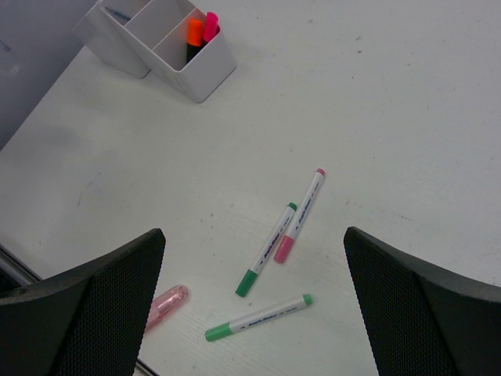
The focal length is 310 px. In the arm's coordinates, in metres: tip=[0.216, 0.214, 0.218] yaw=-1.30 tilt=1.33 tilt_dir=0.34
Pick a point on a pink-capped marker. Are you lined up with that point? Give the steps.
Pink-capped marker: at (300, 215)
Going straight down, the gripper lands at: (313, 289)
Gap right in the image ≈ -0.007 m
Gap up in the image ≈ 0.082 m
Image right, in the arm's axes = (cos(yaw), sin(yaw)) = (cos(-1.30), sin(-1.30)) = (0.267, -0.964)
Image up, in the arm's axes = (-sin(yaw), cos(yaw)) = (0.964, 0.267)
Move = gap right × image right + gap up × image up = -0.007 × (0.267, -0.964) + 0.082 × (0.964, 0.267) = (0.077, 0.029) m
Target = tip + move = (0.216, 0.214) + (0.077, 0.029) = (0.293, 0.243) m
Length of the move = √(0.077² + 0.029²) = 0.082 m
Lined up (within 0.02 m)? 0.082 ≥ 0.02, so no
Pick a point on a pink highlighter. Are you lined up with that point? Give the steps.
Pink highlighter: at (166, 305)
Going straight down, the gripper lands at: (313, 289)
Gap right in the image ≈ -0.171 m
Gap up in the image ≈ -0.013 m
Image right, in the arm's axes = (cos(yaw), sin(yaw)) = (cos(-1.30), sin(-1.30)) = (0.267, -0.964)
Image up, in the arm's axes = (-sin(yaw), cos(yaw)) = (0.964, 0.267)
Move = gap right × image right + gap up × image up = -0.171 × (0.267, -0.964) + (-0.013) × (0.964, 0.267) = (-0.058, 0.161) m
Target = tip + move = (0.216, 0.214) + (-0.058, 0.161) = (0.158, 0.375) m
Length of the move = √((-0.058)² + 0.161²) = 0.171 m
Lined up (within 0.02 m)? 0.171 ≥ 0.02, so no
